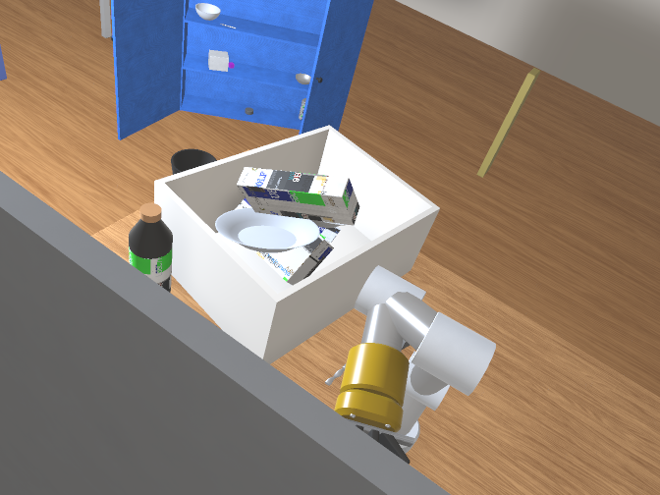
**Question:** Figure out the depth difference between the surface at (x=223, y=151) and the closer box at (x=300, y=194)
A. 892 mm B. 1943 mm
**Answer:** B

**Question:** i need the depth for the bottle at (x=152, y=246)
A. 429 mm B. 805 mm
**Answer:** B

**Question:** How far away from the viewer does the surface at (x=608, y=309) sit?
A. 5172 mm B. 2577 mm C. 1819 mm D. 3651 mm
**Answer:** B

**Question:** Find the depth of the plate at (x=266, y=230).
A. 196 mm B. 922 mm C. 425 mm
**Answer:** B

